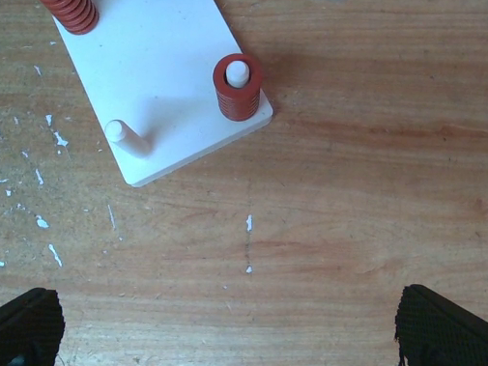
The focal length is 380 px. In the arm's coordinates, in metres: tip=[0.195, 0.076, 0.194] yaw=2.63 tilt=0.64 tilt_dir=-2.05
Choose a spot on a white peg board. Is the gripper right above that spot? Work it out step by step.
White peg board: at (152, 70)
Where the gripper would land: (239, 263)
Offset right in the picture ≈ -0.065 m
Offset up in the picture ≈ 0.144 m
Picture right, in the arm's axes = (cos(yaw), sin(yaw)) = (cos(2.63), sin(2.63)) = (-0.872, 0.490)
Picture up, in the arm's axes = (-sin(yaw), cos(yaw)) = (-0.490, -0.872)
Move = offset right × picture right + offset up × picture up = -0.065 × (-0.872, 0.490) + 0.144 × (-0.490, -0.872) = (-0.014, -0.157) m
New position = tip + move = (0.195, 0.076) + (-0.014, -0.157) = (0.181, -0.081) m
Distance to move = √((-0.014)² + (-0.157)²) = 0.158 m
Lined up (within 0.02 m)? 0.158 ≥ 0.02, so no
